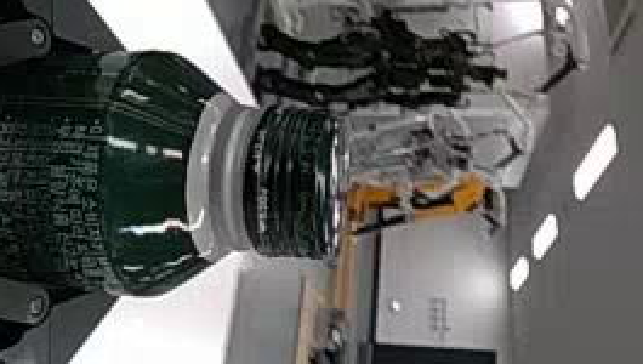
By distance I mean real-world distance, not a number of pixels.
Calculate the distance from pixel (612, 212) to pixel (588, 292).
That's roughly 103 centimetres.
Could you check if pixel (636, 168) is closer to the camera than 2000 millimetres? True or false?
false
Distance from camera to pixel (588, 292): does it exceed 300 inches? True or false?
false
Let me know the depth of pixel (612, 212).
Close to 482 centimetres.
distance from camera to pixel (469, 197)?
Maybe 604 centimetres.
